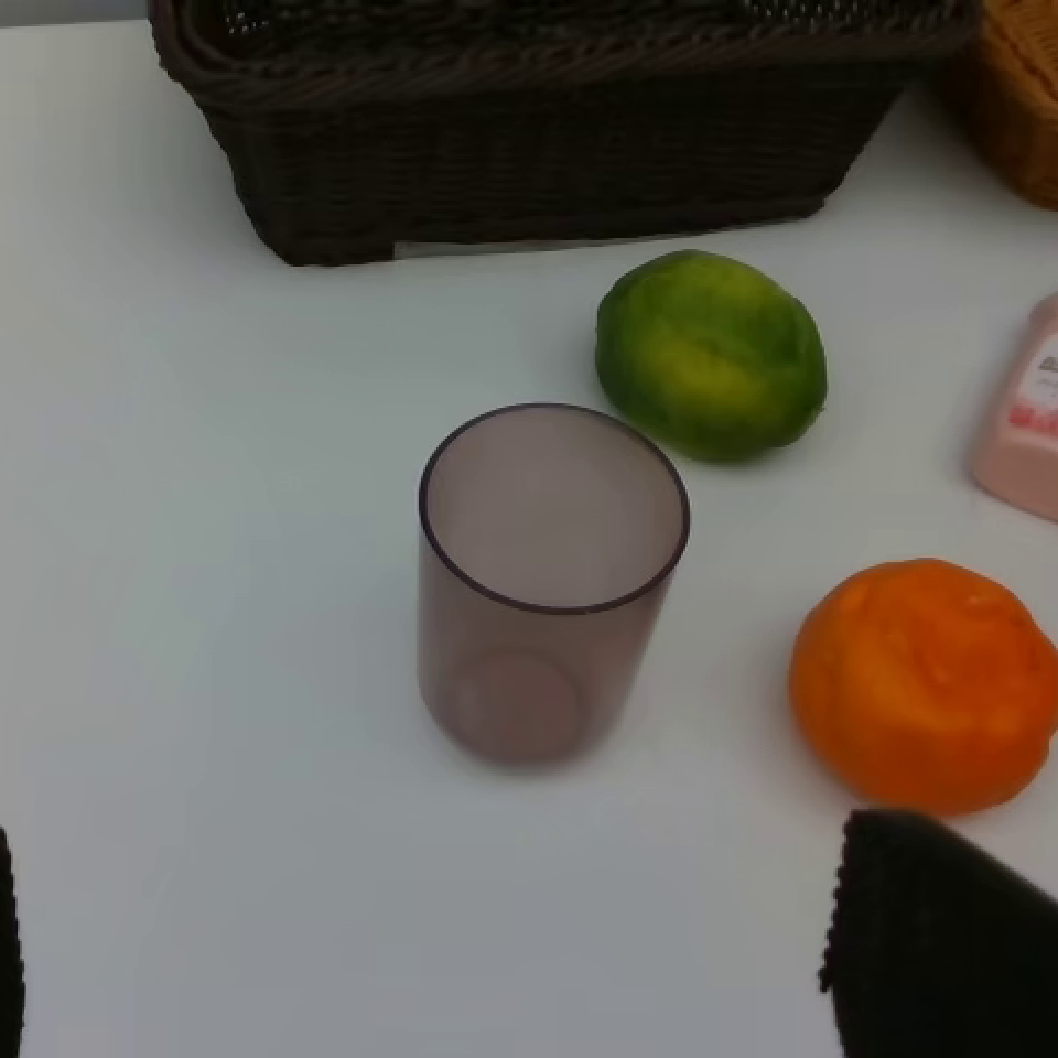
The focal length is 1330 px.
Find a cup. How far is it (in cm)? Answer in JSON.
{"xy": [554, 508], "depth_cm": 36.0}
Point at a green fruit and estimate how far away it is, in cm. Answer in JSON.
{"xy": [710, 358], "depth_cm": 43.3}
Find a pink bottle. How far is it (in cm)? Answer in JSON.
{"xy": [1028, 446], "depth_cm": 43.5}
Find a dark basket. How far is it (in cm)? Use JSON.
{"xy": [378, 126], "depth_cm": 45.5}
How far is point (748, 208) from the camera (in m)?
0.52
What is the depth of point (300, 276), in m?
0.52
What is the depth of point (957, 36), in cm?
44.7
